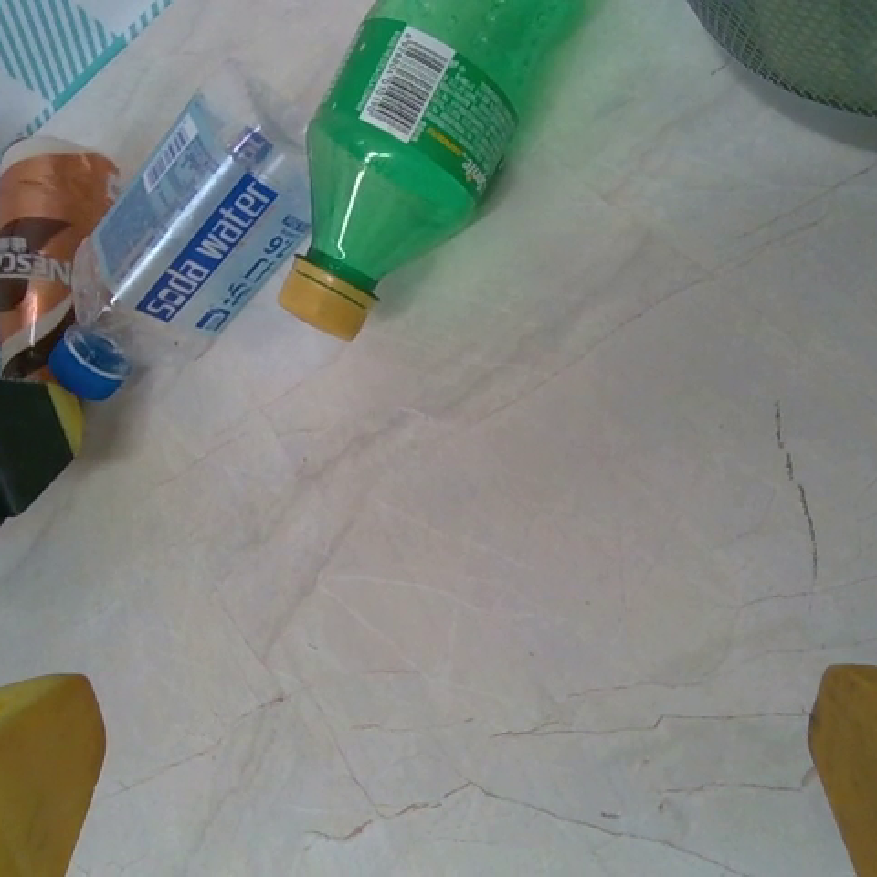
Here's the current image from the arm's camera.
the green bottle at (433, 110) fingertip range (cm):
18
